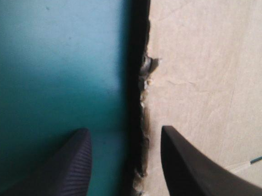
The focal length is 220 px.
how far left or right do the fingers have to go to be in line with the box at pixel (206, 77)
Estimate: 56 mm to the right.
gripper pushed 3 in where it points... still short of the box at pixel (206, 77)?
No.
